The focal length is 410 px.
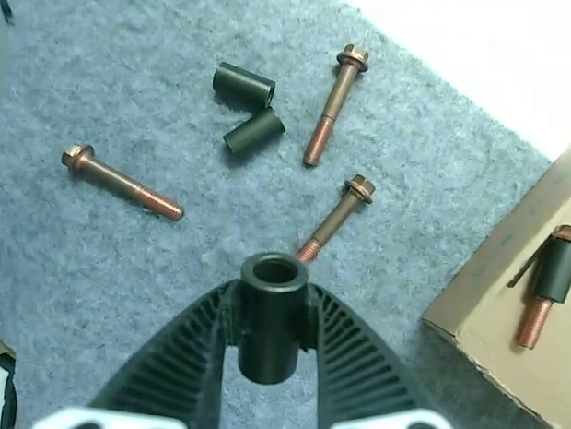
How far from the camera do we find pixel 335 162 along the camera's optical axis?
25.7cm

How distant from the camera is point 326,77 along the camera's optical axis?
26.2 cm

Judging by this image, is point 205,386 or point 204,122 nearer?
point 205,386

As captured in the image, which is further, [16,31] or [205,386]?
[16,31]

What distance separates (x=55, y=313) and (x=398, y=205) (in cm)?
21.6

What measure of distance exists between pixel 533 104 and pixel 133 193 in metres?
0.25

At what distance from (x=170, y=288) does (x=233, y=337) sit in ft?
0.49

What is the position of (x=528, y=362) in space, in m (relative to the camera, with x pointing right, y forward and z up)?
(0.145, 0.246, -0.088)

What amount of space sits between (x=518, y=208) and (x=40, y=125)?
29.5 centimetres

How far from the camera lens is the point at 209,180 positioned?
25.7cm

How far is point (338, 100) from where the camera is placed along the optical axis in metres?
0.25

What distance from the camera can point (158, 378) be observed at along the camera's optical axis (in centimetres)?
8.6

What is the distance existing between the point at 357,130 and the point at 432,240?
0.08 metres

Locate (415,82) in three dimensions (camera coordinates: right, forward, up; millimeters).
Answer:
(82, 262, 83)

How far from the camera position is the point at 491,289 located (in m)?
0.20

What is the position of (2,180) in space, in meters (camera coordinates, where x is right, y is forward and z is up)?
(-0.173, 0.258, 0.021)

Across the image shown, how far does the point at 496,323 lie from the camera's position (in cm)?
24.8

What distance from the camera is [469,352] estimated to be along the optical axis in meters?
0.20

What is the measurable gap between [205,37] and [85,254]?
6.02 inches

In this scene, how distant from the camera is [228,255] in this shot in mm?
253

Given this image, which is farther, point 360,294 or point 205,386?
point 360,294
